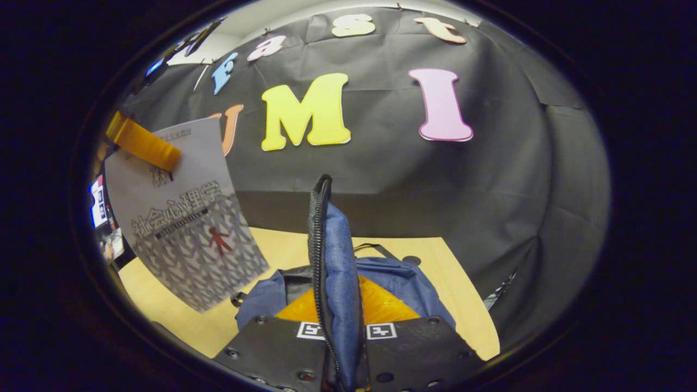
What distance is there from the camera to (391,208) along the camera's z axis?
558mm

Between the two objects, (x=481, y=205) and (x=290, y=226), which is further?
(x=290, y=226)

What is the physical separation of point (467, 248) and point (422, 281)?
0.388m

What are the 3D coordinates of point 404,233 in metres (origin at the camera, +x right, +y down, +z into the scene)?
(0.199, 0.132, 0.597)

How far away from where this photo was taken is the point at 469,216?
19.52 inches

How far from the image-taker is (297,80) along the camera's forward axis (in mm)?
493

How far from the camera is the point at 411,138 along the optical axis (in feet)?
1.515

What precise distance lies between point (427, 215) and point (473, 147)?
302mm

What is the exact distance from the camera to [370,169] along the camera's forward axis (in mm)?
524

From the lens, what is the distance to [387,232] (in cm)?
60.4

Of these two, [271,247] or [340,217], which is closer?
[340,217]

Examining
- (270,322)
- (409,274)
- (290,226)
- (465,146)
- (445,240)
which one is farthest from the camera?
(290,226)

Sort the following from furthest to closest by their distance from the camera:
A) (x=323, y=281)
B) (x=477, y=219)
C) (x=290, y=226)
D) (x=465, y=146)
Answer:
(x=290, y=226), (x=477, y=219), (x=465, y=146), (x=323, y=281)

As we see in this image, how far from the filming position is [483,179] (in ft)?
1.441

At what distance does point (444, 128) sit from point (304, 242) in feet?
2.039

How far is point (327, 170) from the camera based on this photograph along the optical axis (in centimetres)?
55.7

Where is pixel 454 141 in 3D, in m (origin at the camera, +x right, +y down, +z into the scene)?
(0.314, -0.202, 0.426)

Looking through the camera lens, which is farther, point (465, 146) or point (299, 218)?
point (299, 218)

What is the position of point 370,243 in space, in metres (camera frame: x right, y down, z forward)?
(0.070, 0.166, 0.587)

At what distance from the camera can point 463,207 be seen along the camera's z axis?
49.7 centimetres

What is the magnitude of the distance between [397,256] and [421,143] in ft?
1.283

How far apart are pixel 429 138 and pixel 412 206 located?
0.822ft

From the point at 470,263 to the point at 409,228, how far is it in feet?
1.007
